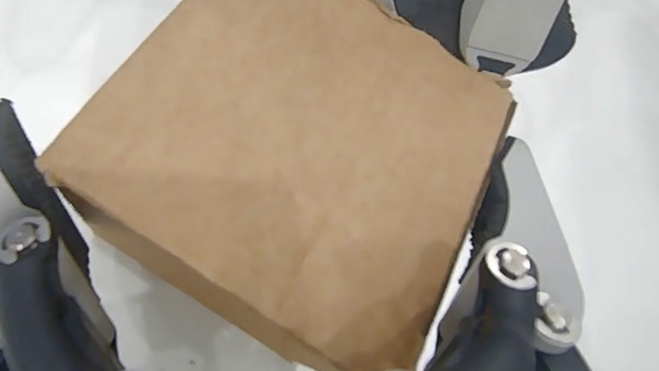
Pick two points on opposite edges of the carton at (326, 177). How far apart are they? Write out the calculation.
Actual size ≈ 8.1 cm
Endpoints: (137, 49), (452, 262)
Apparent size = √((452 − 137)² + (262 − 49)²) = 380 px
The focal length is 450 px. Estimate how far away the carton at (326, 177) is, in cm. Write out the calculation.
Depth = focal length × actual size ÷ apparent size = 450 × 8.1 ÷ 380 = 9.6 cm
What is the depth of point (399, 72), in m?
0.107
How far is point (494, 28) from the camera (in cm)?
10.9
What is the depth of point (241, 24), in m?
0.103
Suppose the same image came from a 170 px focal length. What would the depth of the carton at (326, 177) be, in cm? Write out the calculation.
Depth = focal length × actual size ÷ apparent size = 170 × 8.1 ÷ 380 = 3.6 cm
